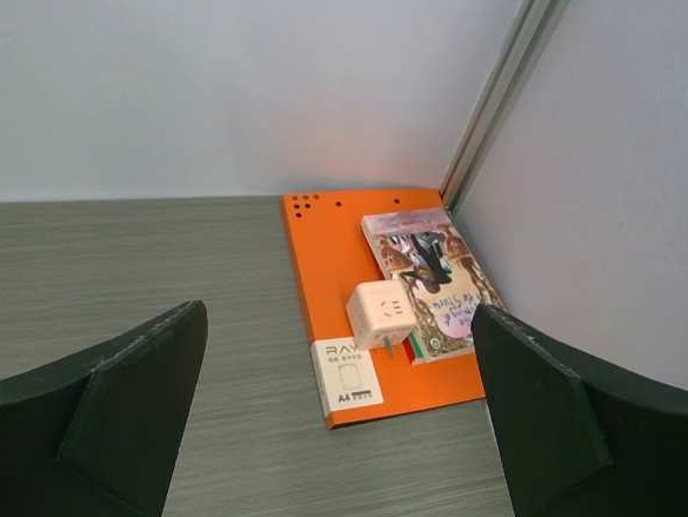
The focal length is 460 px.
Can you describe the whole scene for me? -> A flat orange item with a white label lies on a grey, wood-grained surface in a corner between pale panels. A book with an illustrated cover and a white cube-shaped plug adapter rest on it. Two dark gripper fingers reach in from the left and right edges.
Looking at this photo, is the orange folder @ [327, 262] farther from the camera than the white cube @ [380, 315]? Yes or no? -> yes
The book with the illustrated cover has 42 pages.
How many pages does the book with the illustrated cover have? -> The book has 42 pages.
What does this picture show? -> It shows a gripper's view of a white cube-shaped adapter and an illustrated book lying on an orange item on a grey surface.
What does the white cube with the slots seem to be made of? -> It seems to be made of plastic.
